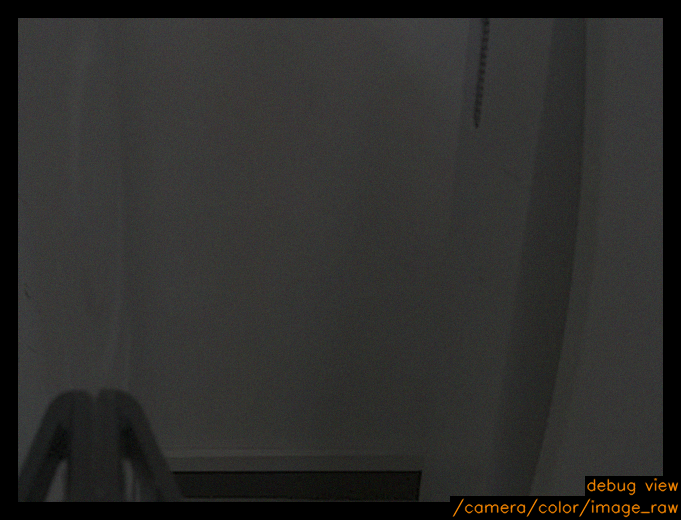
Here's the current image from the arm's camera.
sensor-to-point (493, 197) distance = 24.1 inches
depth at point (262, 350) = 35.4 inches
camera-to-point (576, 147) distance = 21.2 inches
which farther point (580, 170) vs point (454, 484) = point (454, 484)
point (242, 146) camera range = 32.6 inches
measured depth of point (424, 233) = 34.9 inches
